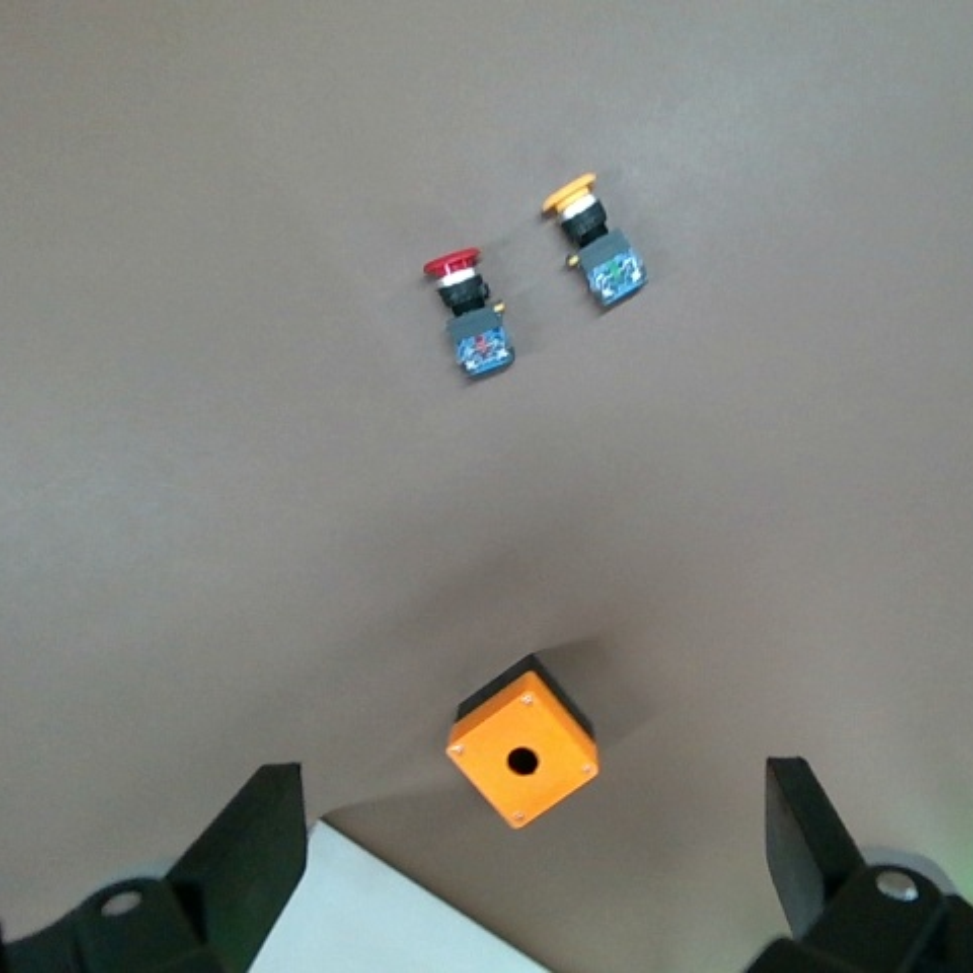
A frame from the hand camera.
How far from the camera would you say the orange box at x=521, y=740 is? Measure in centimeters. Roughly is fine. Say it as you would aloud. fifty-two centimetres
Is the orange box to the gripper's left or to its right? left
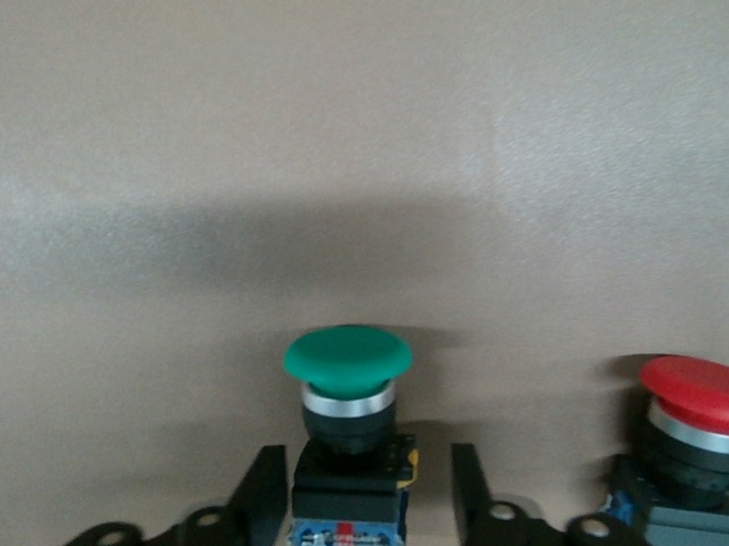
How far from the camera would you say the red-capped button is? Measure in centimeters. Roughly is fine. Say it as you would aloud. fourteen centimetres
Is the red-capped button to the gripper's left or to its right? right
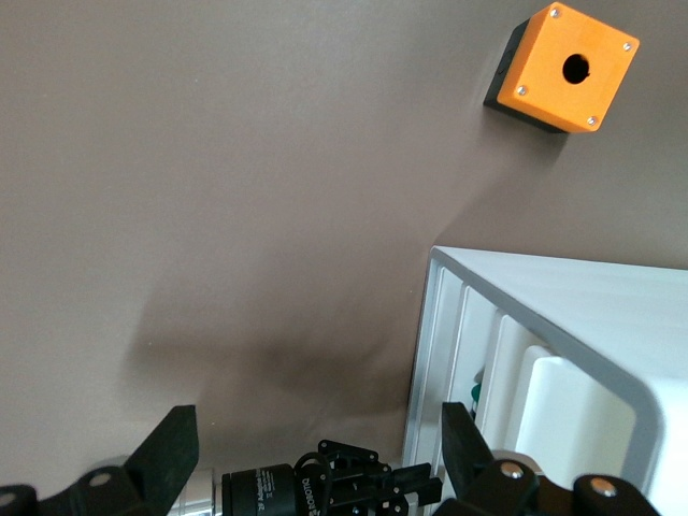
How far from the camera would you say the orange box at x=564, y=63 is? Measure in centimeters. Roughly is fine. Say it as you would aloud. thirty-two centimetres
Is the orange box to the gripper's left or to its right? right
